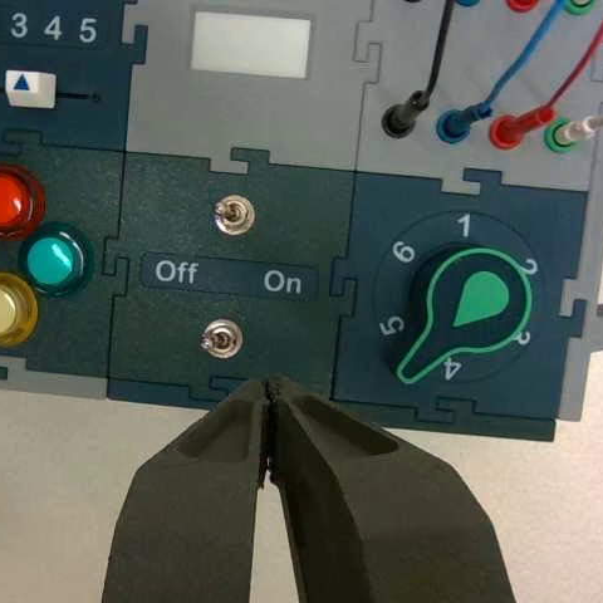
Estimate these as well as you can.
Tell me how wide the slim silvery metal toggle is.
Approximately 1.8 centimeters.
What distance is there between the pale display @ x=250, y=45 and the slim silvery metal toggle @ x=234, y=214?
Approximately 7.2 centimeters.
